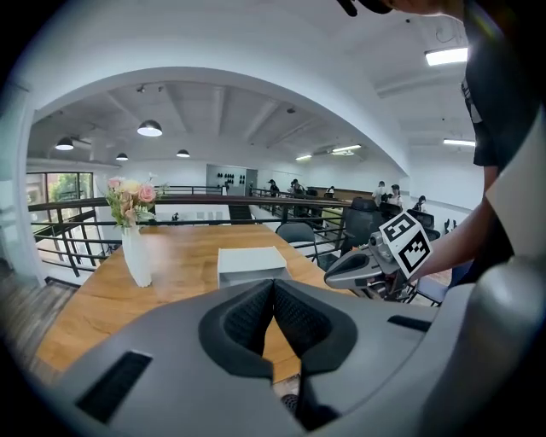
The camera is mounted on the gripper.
### How far back from the lens is the point at (329, 284)?
It's about 0.21 m away.

### How far back from the lens is the point at (339, 136)?
It's about 4.26 m away.

### How far back from the lens is the point at (247, 235)?
It's about 0.92 m away.

### How far back from the lens is the point at (166, 196)?
It's about 0.91 m away.

### How far back from the lens is the point at (212, 101)?
It's about 2.95 m away.

### How far back from the lens is the point at (322, 265)?
It's about 1.60 m away.

### How far from the camera would you say the point at (329, 102) is?
Somewhere near 1.31 m.

